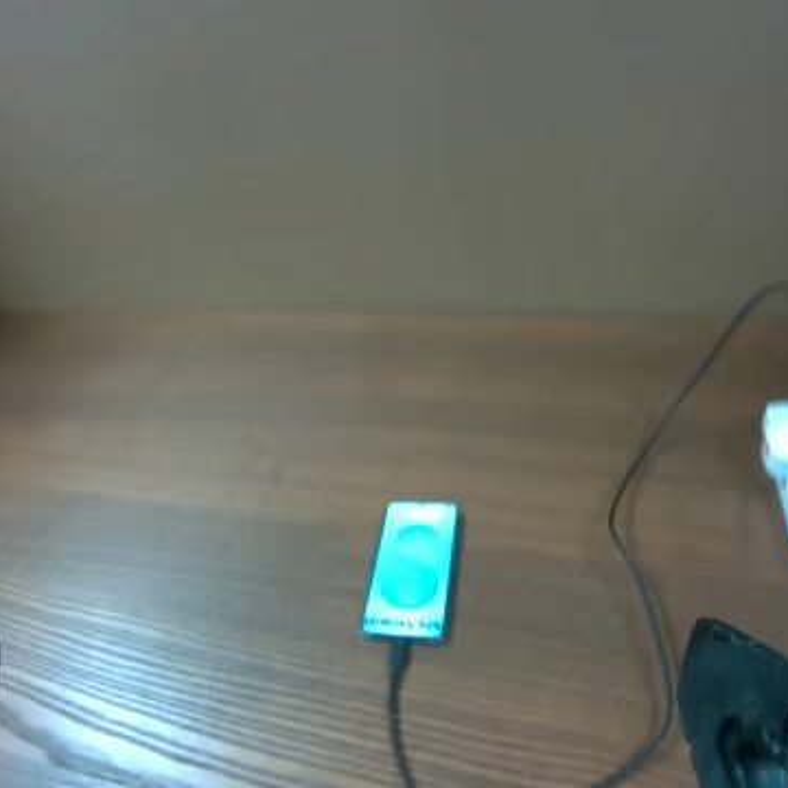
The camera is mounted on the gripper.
- What's the minimum gripper opening that fits around the phone at [421, 528], in millimeters?
- About 71 millimetres.
- camera to the phone at [421, 528] distance pls
(Unit: millimeters)
- About 652 millimetres.
